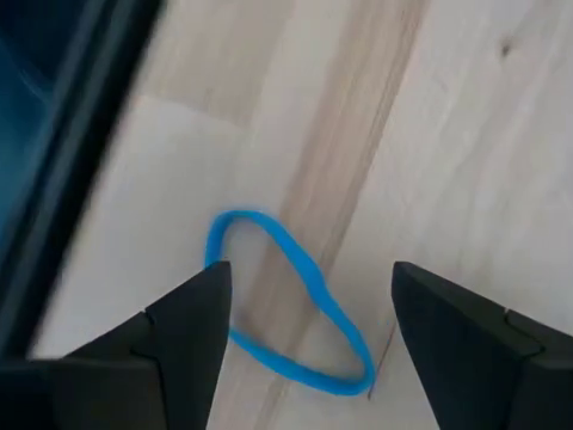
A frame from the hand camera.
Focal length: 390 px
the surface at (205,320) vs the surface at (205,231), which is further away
the surface at (205,231)
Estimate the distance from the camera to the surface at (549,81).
13 cm
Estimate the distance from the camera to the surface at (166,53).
15 cm
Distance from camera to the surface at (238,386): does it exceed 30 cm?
nope
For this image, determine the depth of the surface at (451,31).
14 cm
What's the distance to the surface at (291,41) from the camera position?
14 cm
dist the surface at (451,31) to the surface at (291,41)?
6 cm
